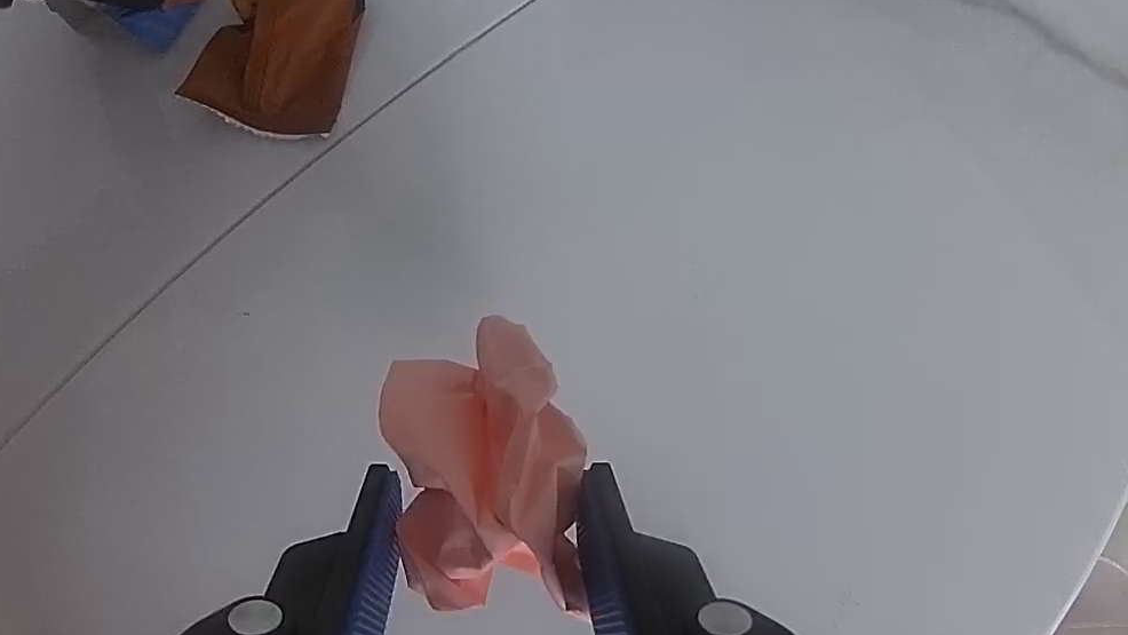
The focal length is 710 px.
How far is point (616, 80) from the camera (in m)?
0.191
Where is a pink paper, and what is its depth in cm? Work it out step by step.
Location: (497, 458)
Endpoints: (405, 465), (584, 465)
Size in pixels = 584 − 405 = 179 px
Actual size ≈ 3.0 cm
Distance from the camera = focal length × actual size ÷ size in pixels = 710 × 3.0 ÷ 179 = 11.9 cm
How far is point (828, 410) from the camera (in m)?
0.160
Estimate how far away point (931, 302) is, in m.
0.162
